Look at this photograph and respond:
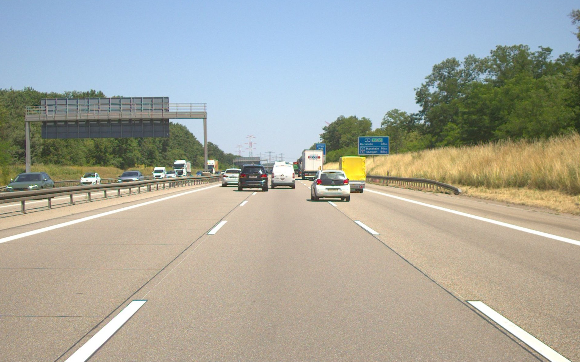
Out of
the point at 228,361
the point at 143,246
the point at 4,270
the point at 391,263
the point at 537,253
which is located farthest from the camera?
the point at 143,246

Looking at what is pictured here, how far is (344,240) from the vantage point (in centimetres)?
2127

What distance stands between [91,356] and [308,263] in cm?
801

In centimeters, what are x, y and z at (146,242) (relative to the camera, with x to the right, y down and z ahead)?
(-276, 118, 2012)

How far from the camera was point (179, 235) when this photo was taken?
22496mm

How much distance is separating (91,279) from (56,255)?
366 cm

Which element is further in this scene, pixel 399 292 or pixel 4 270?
pixel 4 270

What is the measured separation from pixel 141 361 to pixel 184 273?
662cm

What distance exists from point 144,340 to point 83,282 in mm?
4514

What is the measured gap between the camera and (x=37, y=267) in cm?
1506

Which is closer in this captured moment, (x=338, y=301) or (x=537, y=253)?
(x=338, y=301)

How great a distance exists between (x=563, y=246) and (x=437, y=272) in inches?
230

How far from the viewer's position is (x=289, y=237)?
21807 mm

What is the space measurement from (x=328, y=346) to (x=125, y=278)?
5.81 metres

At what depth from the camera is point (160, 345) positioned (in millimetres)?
8928

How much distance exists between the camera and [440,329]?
9.72 meters

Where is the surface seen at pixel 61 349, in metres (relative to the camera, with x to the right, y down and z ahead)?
(-1.86, 1.37, 8.51)

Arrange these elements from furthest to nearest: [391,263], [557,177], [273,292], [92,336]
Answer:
[557,177] > [391,263] > [273,292] > [92,336]

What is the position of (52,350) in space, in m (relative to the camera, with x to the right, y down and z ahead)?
(-1.94, 1.37, 8.53)

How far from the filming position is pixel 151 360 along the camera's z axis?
26.6ft

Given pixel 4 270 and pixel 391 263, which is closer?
pixel 4 270

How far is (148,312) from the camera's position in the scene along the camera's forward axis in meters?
10.8

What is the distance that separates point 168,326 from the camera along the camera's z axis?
9.82 m
